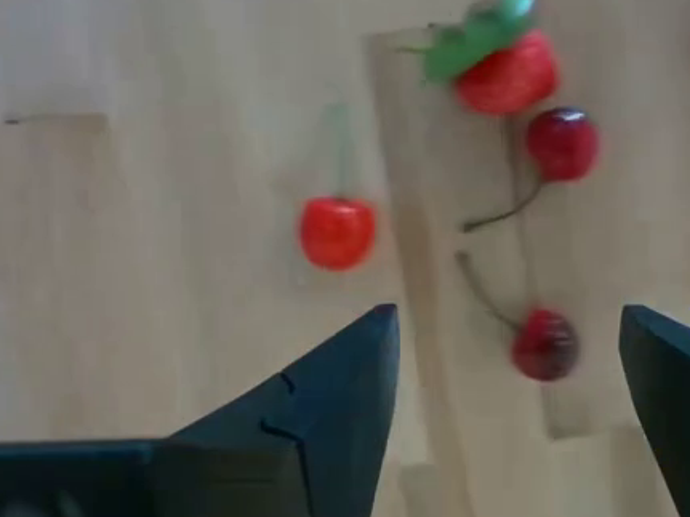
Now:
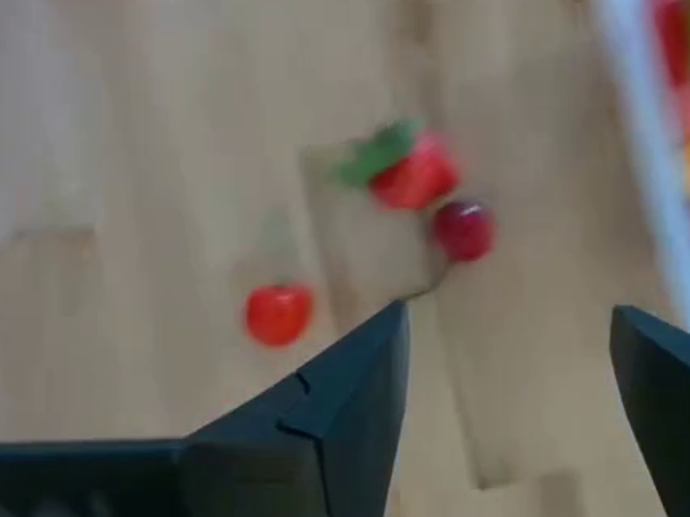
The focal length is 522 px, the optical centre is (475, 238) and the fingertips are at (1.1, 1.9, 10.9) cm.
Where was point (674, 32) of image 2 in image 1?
out of view
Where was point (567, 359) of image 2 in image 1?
[679, 291]
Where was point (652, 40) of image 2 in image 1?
out of view
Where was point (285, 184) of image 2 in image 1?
[347, 76]
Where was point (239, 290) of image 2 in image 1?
[289, 201]
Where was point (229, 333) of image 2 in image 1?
[277, 251]
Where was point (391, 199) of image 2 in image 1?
[476, 102]
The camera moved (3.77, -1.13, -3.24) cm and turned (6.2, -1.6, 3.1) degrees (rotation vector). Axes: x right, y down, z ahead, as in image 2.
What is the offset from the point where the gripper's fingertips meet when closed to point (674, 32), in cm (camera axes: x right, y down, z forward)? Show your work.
Match in image 1: out of view, so can't triangulate
Depth ≈ 17.5 cm
Right of the camera = (x − centre x) × depth ÷ focal length = (674 − 475) × 17.5 ÷ 522 = 6.7 cm
Down from the camera = (y − centre y) × depth ÷ focal length = (32 − 238) × 17.5 ÷ 522 = -6.9 cm
From the fingertips = (right, down, depth) − fingertips = (6.7, -6.9, 17.5) − (1.1, 1.9, 10.9) = (5.6, -8.8, 6.6) cm
Is that point where the fingertips would close? no
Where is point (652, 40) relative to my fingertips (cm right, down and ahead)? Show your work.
Match in image 1: out of view, so can't triangulate
Depth ≈ 17.6 cm
Right of the camera = (x − centre x) × depth ÷ focal length = (652 − 475) × 17.6 ÷ 522 = 6.0 cm
Down from the camera = (y − centre y) × depth ÷ focal length = (40 − 238) × 17.6 ÷ 522 = -6.7 cm
From the fingertips = (right, down, depth) − fingertips = (6.0, -6.7, 17.6) − (1.1, 1.9, 10.9) = (4.9, -8.6, 6.7) cm
Is that point where the fingertips would close? no
